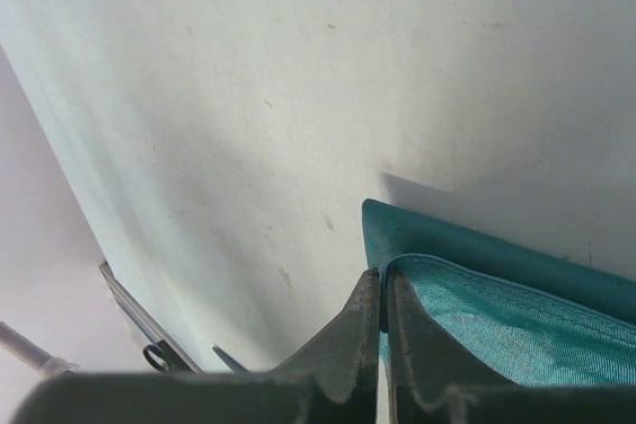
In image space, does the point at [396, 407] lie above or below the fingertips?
below
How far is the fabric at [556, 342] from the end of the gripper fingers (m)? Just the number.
0.052
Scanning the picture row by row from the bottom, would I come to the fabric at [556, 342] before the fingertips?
yes
